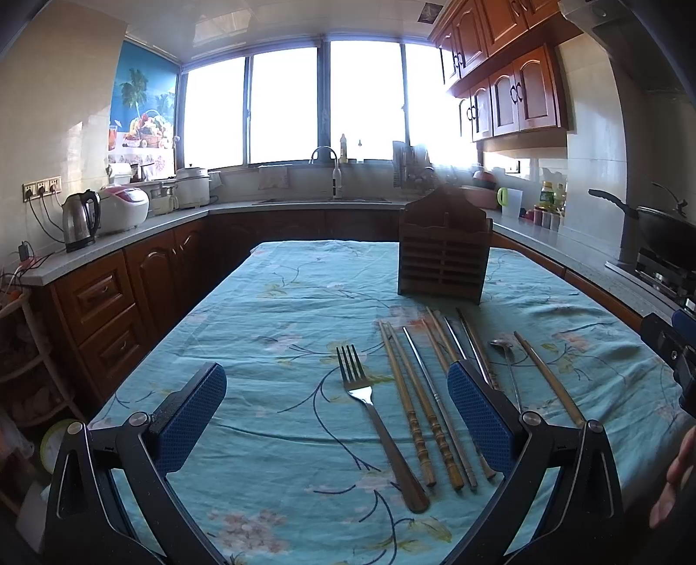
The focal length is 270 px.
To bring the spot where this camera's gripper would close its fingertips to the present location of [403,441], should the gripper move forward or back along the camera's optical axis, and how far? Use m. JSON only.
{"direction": "forward", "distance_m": 0.044}

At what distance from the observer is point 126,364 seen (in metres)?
0.79

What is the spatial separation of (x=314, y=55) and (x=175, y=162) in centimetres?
153.0

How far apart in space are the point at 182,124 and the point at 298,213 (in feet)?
5.41

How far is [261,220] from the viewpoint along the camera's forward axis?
1441 mm

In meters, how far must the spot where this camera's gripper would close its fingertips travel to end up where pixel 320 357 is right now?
0.15

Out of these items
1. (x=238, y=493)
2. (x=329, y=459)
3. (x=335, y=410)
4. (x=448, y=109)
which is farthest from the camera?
(x=448, y=109)

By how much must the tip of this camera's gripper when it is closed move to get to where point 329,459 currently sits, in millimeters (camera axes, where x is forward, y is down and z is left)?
(32, 89, 3)

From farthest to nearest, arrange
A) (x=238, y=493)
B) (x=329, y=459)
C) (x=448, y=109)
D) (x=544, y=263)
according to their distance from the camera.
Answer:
(x=448, y=109) > (x=544, y=263) > (x=329, y=459) > (x=238, y=493)

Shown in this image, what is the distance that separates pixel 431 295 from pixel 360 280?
0.13 metres

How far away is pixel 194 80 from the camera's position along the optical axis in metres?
1.68

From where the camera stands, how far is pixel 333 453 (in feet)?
0.55

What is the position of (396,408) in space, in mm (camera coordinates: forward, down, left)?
(208, 105, -52)

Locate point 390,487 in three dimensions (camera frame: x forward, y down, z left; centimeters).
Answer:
(13.7, 13.3, -3.7)

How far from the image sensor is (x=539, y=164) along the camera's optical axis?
1121mm

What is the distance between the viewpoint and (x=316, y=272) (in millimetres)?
529

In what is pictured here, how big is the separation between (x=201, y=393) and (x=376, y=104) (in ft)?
7.49

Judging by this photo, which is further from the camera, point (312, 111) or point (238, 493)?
point (312, 111)

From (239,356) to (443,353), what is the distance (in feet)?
0.75

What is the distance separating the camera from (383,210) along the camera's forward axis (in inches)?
54.42

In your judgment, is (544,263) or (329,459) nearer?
(329,459)

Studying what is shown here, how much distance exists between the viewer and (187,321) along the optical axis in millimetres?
334

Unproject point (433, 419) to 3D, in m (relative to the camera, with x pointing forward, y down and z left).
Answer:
(0.192, 0.111, -0.081)

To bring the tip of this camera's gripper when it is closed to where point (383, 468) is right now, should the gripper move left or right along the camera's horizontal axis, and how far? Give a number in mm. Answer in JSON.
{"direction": "right", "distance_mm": 34}

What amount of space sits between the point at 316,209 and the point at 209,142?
1399 mm

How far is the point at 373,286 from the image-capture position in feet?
1.52

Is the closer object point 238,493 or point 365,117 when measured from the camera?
point 238,493
